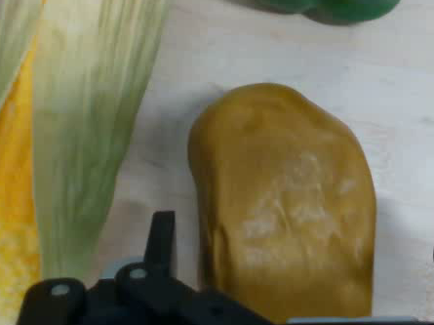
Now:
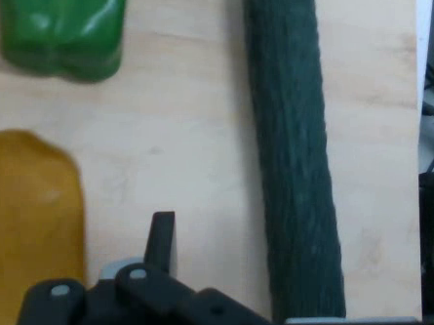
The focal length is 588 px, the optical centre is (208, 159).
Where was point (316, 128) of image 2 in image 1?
out of view
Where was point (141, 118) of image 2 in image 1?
[410, 76]
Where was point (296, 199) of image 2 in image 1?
out of view
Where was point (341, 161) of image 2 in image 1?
out of view
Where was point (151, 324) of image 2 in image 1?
on the gripper
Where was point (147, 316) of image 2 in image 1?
on the gripper
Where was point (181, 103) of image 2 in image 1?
out of view
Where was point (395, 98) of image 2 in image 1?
out of view
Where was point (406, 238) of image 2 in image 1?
out of view
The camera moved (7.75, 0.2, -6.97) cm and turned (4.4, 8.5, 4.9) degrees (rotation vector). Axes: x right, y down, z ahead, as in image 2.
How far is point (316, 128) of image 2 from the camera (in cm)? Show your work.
In image 1: out of view, so can't triangulate
Depth: about 30.0 cm
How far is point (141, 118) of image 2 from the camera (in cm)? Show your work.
In image 1: (410, 76)
Lens distortion: small
Corrected for the turn = (410, 76) rotated by (-4.4, -8.5, -4.9) degrees = (310, 111)
Shift in x = 310 - 141 = 169 px
Pixels from centre = 310 - 208 = 102 px
Depth = (focal length * move right - pixels from centre * move ahead) / shift = (588 * 7.75 - 102 * (-6.97)) / 169 = (4557 - (-710.94)) / 169 = 5267.94 / 169 = 31.2 cm
